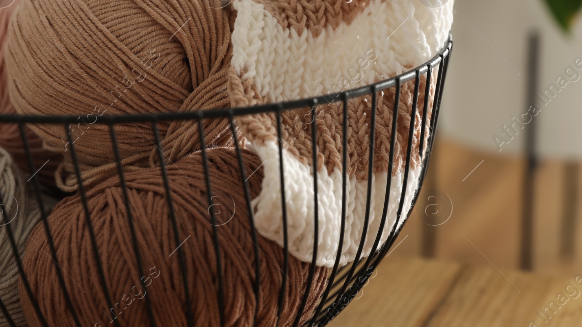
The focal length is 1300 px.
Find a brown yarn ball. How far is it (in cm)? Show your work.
Position in the image: (161, 275)
Edges: (20, 298), (325, 269)
Size in the image = √((325 − 20)² + (298 − 269)²) = 306 px
True size ≈ 10.7 cm
Distance = focal length × true size / size in the image = 1300 × 10.7 / 306 = 45.5 cm
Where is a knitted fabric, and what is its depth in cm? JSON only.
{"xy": [322, 58], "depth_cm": 48.5}
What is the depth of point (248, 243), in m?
0.46
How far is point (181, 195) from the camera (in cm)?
45.2
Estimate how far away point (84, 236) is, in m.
0.45
